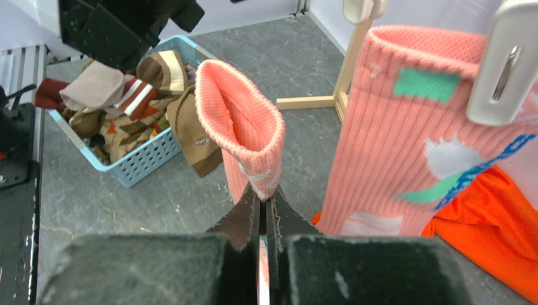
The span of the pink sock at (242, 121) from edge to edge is 0.029 meters.
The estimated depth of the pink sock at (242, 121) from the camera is 0.136 meters.
